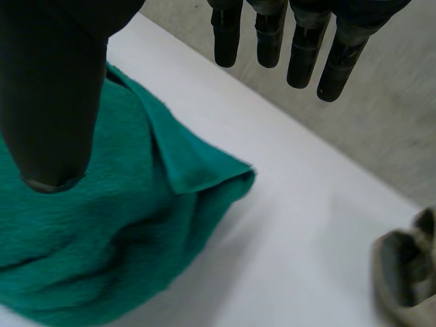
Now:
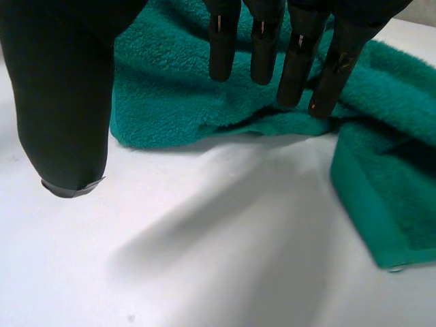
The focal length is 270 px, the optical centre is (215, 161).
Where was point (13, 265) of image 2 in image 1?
out of view
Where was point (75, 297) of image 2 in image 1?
out of view
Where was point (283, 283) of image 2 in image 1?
out of view
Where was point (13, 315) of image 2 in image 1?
out of view
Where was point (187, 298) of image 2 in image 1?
out of view
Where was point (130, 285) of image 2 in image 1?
out of view
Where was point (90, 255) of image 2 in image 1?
out of view
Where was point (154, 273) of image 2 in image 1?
out of view
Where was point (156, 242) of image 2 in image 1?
out of view
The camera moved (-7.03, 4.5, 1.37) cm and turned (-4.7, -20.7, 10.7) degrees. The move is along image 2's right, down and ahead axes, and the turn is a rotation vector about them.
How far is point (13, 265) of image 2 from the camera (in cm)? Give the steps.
Same point in image 1: out of view, so can't triangulate
Depth by eye ≈ 20.5 cm
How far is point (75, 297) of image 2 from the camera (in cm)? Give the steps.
Same point in image 1: out of view, so can't triangulate
Depth by eye ≈ 18.9 cm
